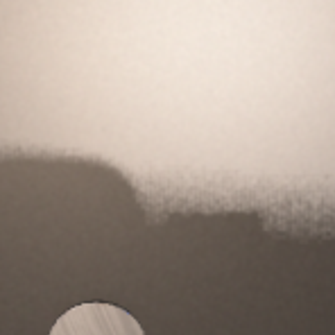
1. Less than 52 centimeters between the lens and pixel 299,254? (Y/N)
Y
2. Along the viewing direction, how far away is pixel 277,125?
The distance between the lens and pixel 277,125 is 20.8 centimeters.
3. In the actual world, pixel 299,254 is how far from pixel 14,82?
The segment joining pixel 299,254 and pixel 14,82 has a length of 7.8 centimeters.
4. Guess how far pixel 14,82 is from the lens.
The distance between the lens and pixel 14,82 is 19.9 centimeters.
